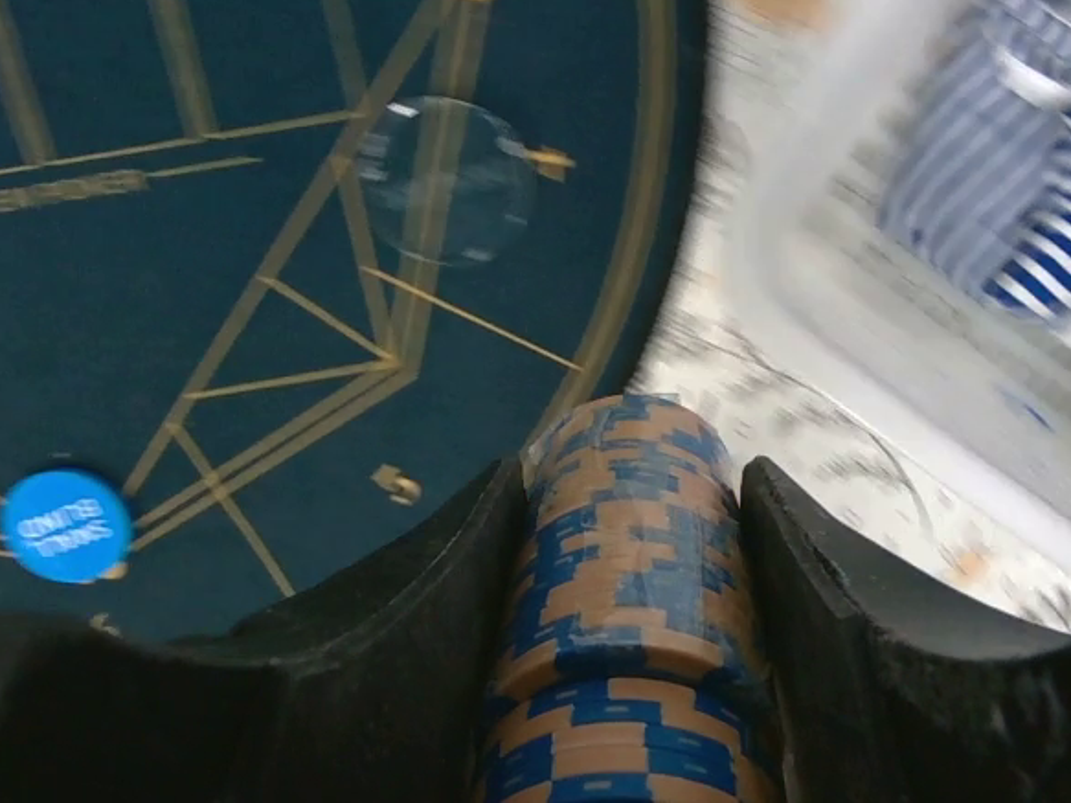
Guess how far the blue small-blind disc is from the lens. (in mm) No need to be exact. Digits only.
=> 329
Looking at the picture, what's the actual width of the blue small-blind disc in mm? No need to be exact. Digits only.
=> 54
